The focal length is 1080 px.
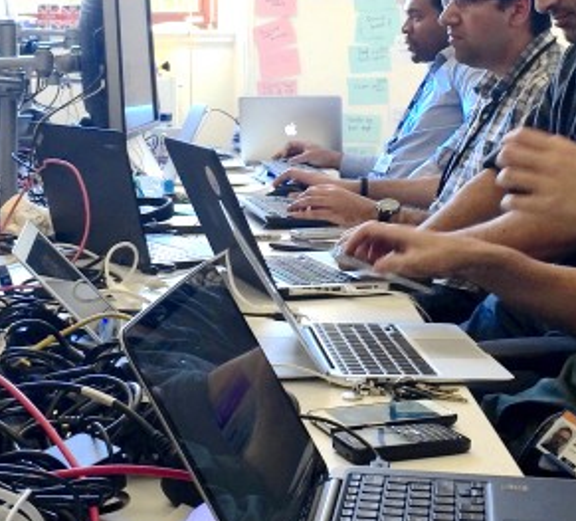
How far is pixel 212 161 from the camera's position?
1483mm

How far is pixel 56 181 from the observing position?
1884 mm

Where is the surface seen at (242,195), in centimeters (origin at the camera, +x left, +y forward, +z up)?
(12, 276, 17)

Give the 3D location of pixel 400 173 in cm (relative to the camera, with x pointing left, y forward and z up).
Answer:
(-34, 330, 27)

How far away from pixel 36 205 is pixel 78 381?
1.20 meters

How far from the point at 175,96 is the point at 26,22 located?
96cm

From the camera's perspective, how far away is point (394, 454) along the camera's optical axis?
104cm

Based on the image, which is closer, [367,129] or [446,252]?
[446,252]

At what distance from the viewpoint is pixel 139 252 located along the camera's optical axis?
1.71 metres

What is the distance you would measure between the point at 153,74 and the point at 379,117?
4.72 feet

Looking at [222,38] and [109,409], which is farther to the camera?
[222,38]

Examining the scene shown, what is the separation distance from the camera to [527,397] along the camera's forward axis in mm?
1431

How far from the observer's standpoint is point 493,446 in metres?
1.08

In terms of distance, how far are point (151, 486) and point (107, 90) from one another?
1.31 meters

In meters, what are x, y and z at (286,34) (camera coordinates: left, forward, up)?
(0.01, 3.89, 0.82)

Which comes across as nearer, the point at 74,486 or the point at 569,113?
the point at 74,486

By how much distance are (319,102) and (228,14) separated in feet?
2.03

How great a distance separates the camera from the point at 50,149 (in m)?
1.91

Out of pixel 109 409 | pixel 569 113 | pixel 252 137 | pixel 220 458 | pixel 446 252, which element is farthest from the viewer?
pixel 252 137

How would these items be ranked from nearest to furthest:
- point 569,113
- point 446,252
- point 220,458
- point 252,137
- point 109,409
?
point 220,458
point 109,409
point 446,252
point 569,113
point 252,137

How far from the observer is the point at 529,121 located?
2.22 metres

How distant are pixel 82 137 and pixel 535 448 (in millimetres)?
897

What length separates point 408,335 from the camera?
1444 mm
